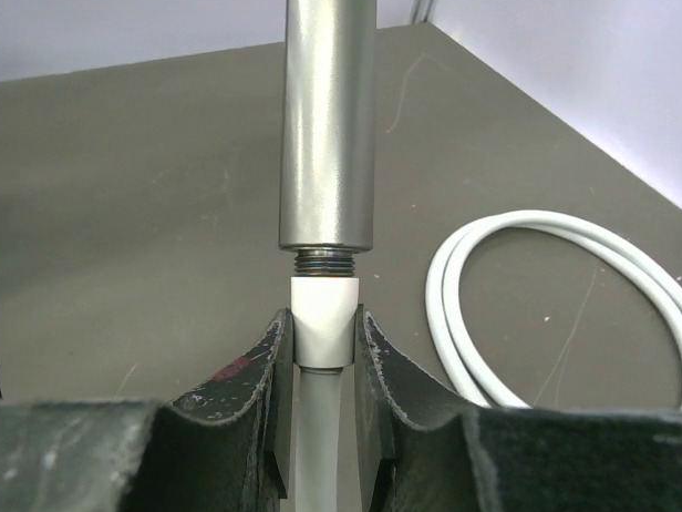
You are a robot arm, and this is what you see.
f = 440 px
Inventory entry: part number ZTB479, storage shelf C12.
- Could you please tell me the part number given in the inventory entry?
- The part number in the entry is ZTB479.
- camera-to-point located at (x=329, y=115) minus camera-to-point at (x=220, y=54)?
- Just about -0.445 m.
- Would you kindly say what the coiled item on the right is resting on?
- The coiled white tubing is resting on a flat grey surface.
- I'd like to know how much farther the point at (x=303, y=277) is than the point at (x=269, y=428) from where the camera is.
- The point at (x=303, y=277) is farther by 0.054 m.
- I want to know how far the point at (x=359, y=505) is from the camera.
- Its depth is about 0.271 m.
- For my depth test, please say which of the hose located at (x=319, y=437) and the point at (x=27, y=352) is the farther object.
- The point at (x=27, y=352) is the farther one.
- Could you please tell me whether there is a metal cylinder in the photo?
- Yes, there is.
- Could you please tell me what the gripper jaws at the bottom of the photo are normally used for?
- Grasping and holding objects.
